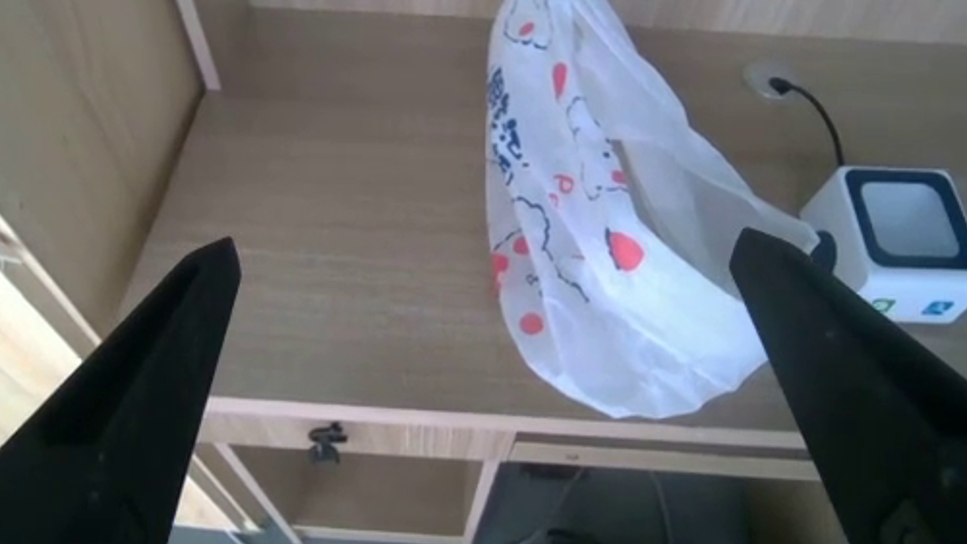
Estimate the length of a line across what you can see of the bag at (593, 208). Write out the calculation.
Actual size ≈ 28.9 cm
Edges: (488, 87), (742, 381)
Size in pixels = sqrt((742 - 488)^2 + (381 - 87)^2) = 389 px
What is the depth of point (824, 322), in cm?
9.9
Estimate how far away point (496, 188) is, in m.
0.540
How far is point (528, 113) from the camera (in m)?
0.473
